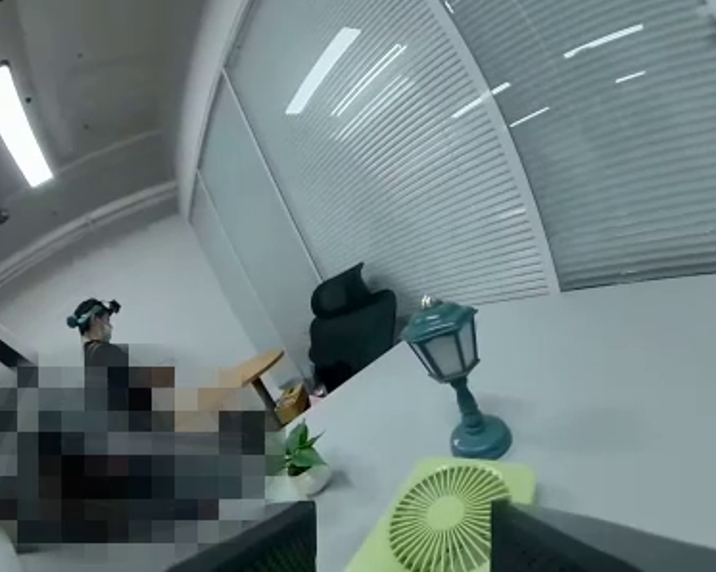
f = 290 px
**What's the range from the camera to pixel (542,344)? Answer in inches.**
17.3 inches

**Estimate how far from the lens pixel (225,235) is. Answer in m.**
2.480 meters

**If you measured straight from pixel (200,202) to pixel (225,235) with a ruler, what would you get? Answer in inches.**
23.8 inches

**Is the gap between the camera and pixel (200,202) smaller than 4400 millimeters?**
yes

